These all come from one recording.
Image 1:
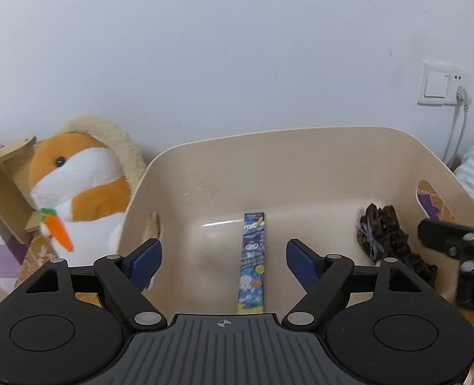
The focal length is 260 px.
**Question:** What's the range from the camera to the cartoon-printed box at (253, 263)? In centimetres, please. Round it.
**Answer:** 26

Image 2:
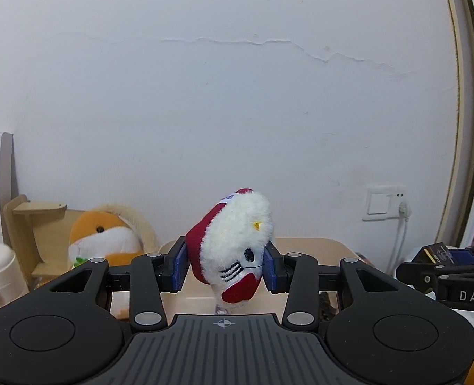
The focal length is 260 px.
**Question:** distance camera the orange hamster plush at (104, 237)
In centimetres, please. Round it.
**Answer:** 33

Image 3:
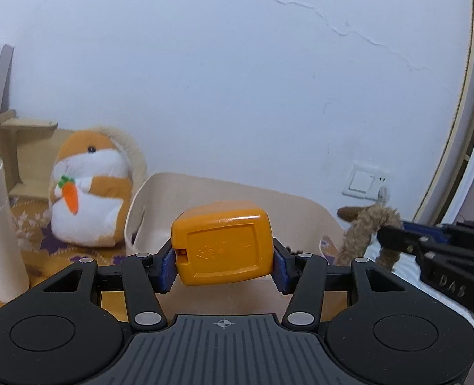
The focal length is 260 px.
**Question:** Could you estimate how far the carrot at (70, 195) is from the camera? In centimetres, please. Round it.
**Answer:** 29

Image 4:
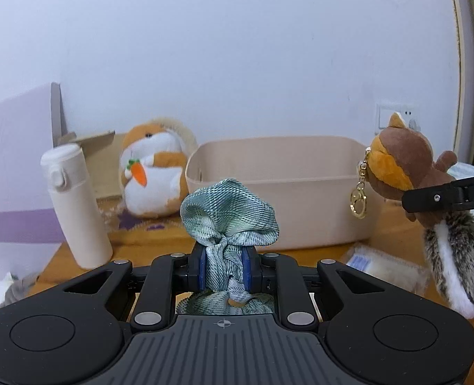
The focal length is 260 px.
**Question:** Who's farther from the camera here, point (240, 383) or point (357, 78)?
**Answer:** point (357, 78)

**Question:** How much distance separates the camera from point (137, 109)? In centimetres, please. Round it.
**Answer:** 54

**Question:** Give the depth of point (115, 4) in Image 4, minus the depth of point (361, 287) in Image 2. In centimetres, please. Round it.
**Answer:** 34

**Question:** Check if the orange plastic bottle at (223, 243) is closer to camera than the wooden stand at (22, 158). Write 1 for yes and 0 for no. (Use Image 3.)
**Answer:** 1

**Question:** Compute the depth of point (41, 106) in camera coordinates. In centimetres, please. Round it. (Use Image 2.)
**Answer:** 38

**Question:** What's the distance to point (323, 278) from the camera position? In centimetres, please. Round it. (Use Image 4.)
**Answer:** 9

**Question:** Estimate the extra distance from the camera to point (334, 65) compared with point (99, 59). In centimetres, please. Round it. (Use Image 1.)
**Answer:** 6

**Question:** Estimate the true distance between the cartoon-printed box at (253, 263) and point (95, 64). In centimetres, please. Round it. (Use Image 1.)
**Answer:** 32

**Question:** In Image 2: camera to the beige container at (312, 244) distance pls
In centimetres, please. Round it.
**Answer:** 42

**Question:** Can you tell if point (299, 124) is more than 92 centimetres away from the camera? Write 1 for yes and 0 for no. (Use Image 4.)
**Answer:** 0

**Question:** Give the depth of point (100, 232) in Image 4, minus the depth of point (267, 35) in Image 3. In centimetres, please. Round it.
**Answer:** -7

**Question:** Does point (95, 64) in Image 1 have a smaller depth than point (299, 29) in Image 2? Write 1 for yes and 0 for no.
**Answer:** 1

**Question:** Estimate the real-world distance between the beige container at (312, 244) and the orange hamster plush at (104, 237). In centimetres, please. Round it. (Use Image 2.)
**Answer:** 33

